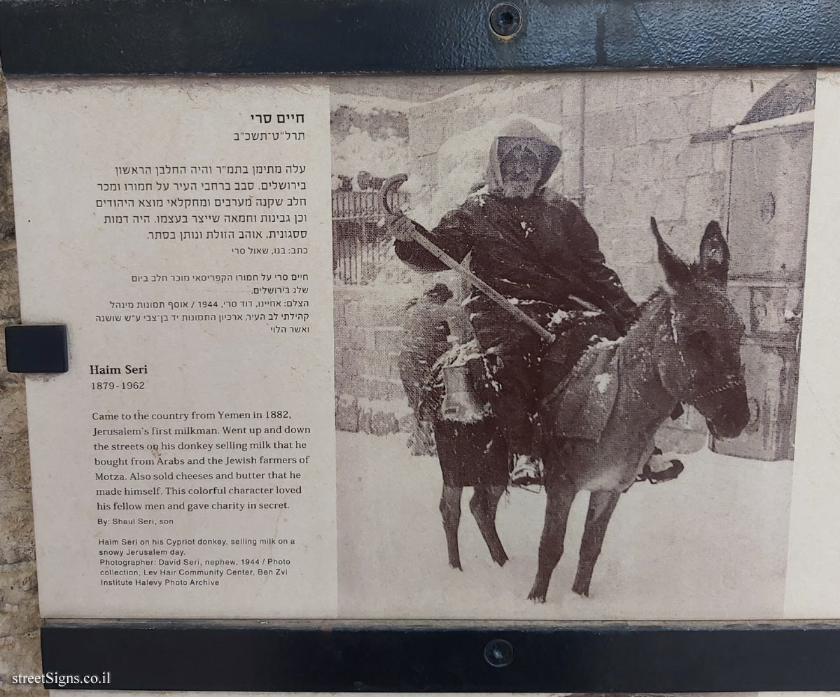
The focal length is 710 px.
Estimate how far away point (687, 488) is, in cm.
25.1
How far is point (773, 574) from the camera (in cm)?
25.4
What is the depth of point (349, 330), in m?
0.248
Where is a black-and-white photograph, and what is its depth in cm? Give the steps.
Position in the image: (566, 343)
Opposite edges: (537, 616), (596, 75)
Size in pixels = sqrt((596 - 537)^2 + (616 - 75)^2) = 544 px
Actual size ≈ 19.0 cm
Depth = focal length * actual size / size in pixels = 710 * 19.0 / 544 = 24.8 cm
